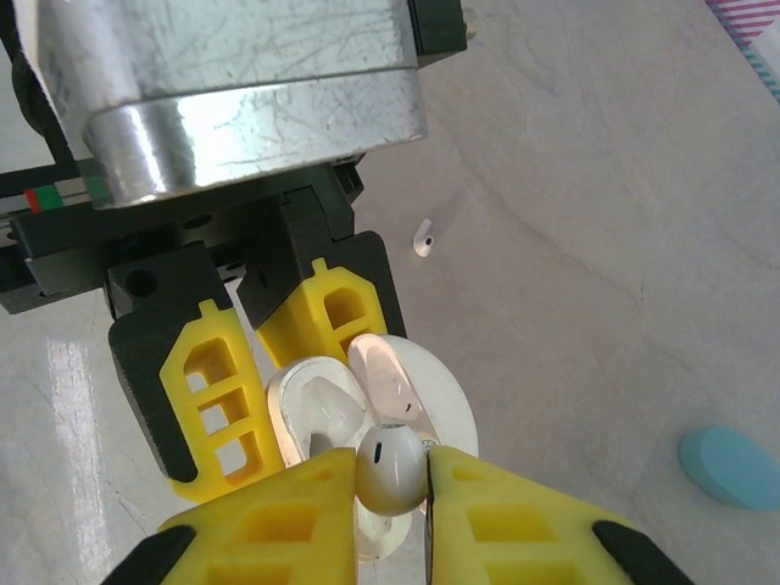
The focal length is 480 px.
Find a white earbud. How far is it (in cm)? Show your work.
Location: (390, 468)
Opposite edges: (391, 425), (391, 516)
Size in the image = 516 − 425 = 91 px
True size ≈ 1.6 cm
Distance = focal length × true size ÷ size in the image = 480 × 1.6 ÷ 91 = 8.4 cm
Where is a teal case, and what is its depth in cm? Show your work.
Location: (731, 466)
Opposite edges: (713, 496), (753, 441)
Size in the image = √((753 − 713)² + (496 − 441)²) = 68 px
True size ≈ 4.6 cm
Distance = focal length × true size ÷ size in the image = 480 × 4.6 ÷ 68 = 32.5 cm
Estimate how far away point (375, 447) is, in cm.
8.8
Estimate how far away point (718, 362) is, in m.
0.36
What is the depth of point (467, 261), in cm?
35.5
